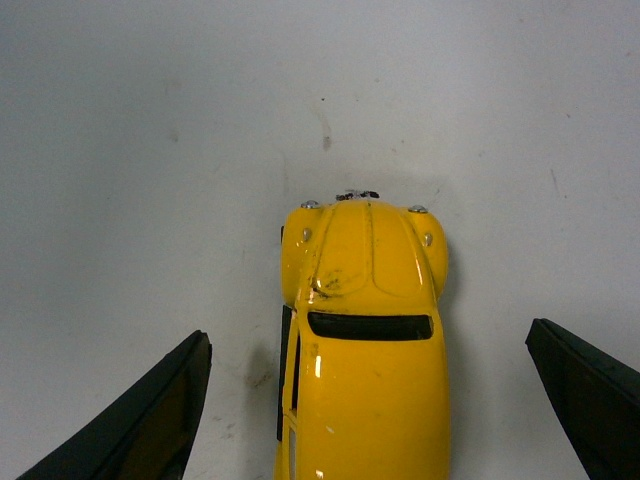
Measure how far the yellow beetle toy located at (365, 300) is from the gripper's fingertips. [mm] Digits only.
10
